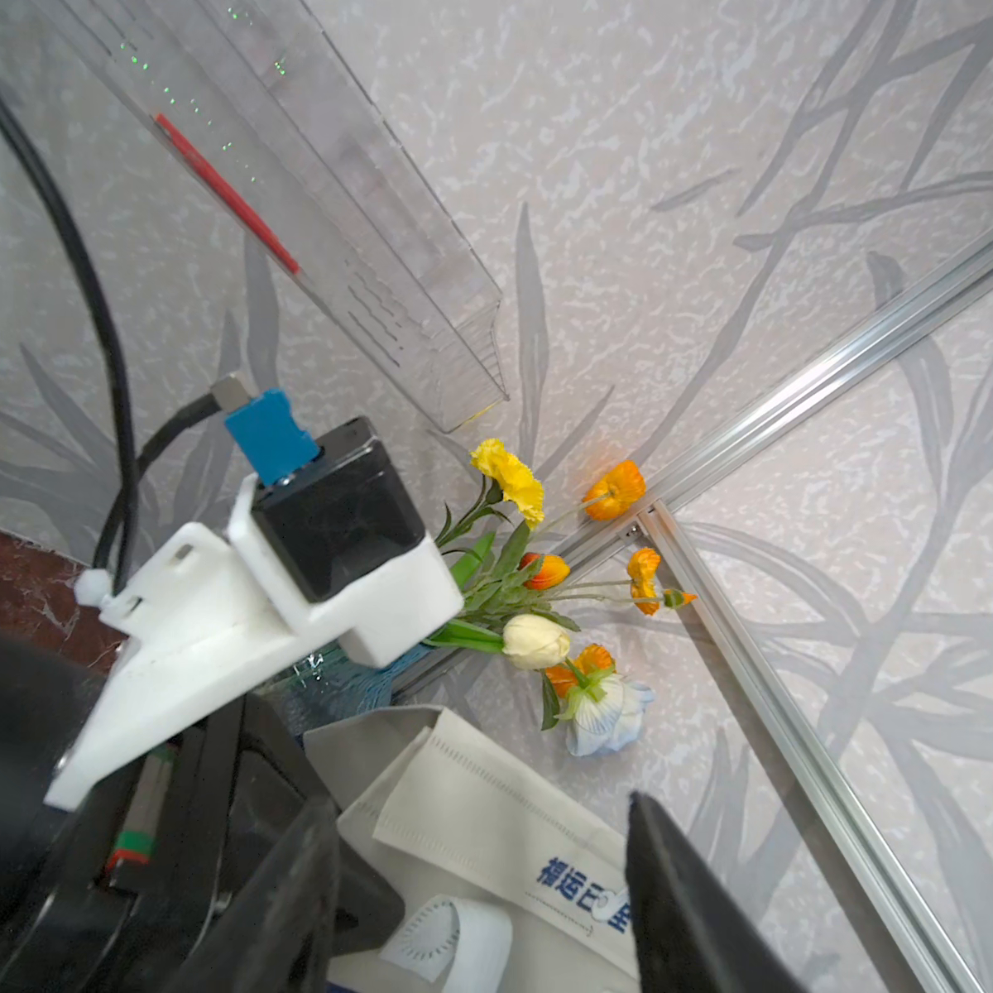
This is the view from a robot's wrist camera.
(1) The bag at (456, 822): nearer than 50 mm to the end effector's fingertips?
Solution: no
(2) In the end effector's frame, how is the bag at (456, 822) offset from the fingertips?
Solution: left: 8 mm, down: 73 mm, forward: 50 mm
